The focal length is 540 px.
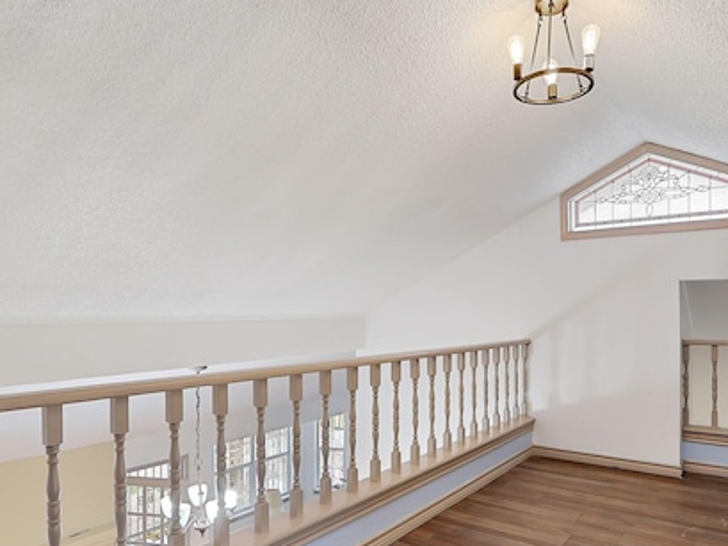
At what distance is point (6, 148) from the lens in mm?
2118

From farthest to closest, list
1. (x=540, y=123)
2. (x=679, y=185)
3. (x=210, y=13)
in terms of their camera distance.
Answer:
(x=679, y=185) > (x=540, y=123) > (x=210, y=13)

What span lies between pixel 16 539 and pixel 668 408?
6729 mm

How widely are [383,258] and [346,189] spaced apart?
49.9 inches

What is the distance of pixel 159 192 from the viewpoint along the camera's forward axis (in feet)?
8.73

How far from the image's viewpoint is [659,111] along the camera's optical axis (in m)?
3.14

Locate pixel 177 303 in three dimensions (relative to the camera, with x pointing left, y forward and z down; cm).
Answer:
(127, 377, 21)

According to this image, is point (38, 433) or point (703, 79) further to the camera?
point (38, 433)

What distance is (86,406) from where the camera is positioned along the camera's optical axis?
4.64m

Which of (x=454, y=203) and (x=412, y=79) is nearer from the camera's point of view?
(x=412, y=79)

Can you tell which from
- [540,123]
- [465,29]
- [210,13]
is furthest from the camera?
[540,123]

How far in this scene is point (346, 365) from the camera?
8.53 feet

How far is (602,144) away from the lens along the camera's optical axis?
3.79m

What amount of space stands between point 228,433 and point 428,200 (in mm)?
4824

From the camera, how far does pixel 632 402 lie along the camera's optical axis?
13.0 ft

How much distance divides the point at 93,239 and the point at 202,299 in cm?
116

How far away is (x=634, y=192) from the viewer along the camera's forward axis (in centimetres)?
407

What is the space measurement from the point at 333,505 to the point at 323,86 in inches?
76.4

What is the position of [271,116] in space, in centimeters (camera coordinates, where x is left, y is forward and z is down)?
(41, 249, -70)

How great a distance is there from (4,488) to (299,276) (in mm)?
4631

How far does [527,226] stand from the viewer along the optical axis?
4545 millimetres

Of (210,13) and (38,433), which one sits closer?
(210,13)

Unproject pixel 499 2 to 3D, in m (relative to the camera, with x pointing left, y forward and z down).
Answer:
(-0.56, 2.20, -1.10)
